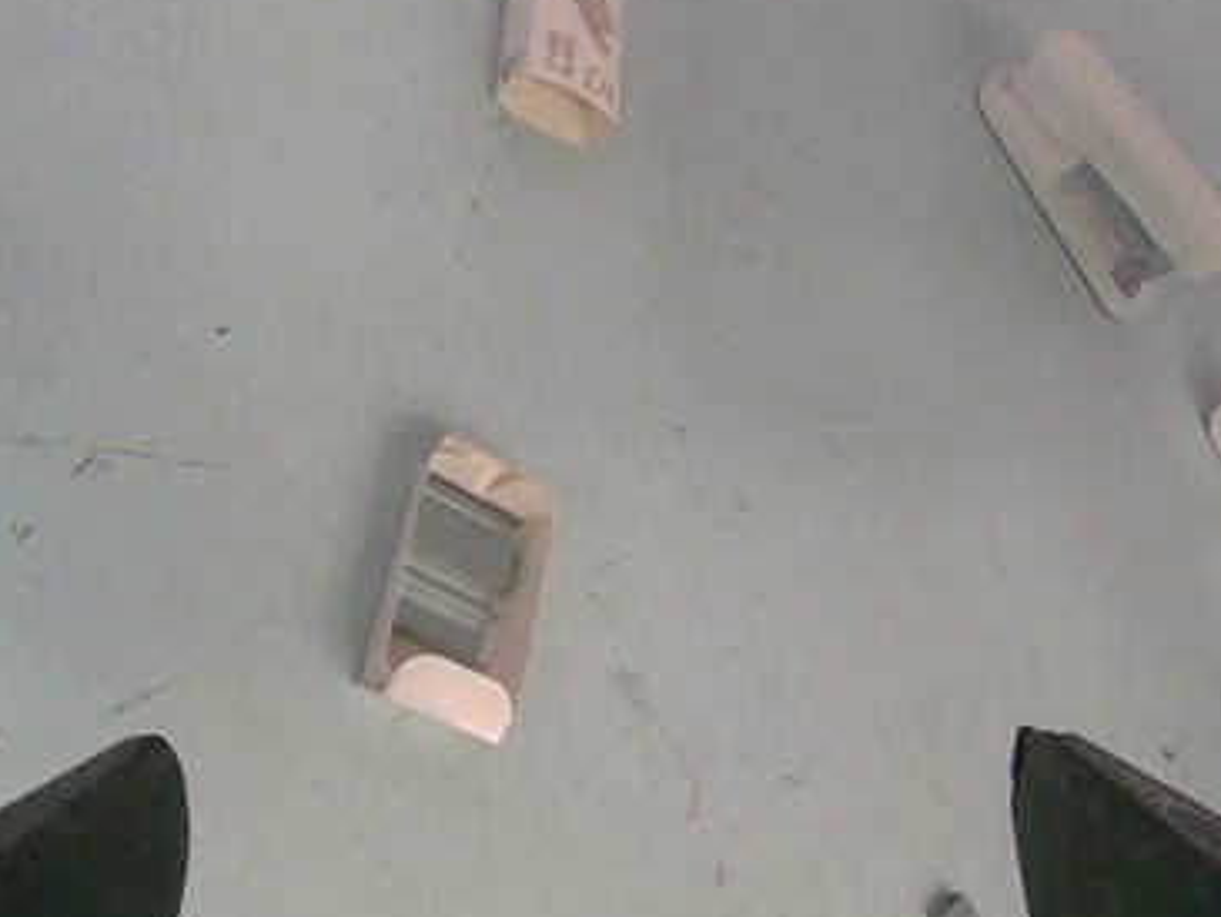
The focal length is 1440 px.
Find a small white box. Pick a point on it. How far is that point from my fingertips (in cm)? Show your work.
Where the fingertips would meet: at (598, 769), depth ≈ 14.9 cm
Small white box: at (560, 55), depth ≈ 37.2 cm
Forward = object depth - fingertip depth = 37.2 - 14.9 = 22.3 cm
Right of the fingertips ≈ -1.2 cm
Down from the fingertips ≈ -15.8 cm
Straight-line distance = √(forward² + right² + down²) = √(22.3² + (-1.2)² + (-15.8)²) = 27.4 cm
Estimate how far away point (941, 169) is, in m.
0.509
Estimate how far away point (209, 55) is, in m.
0.327
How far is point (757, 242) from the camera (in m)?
0.433
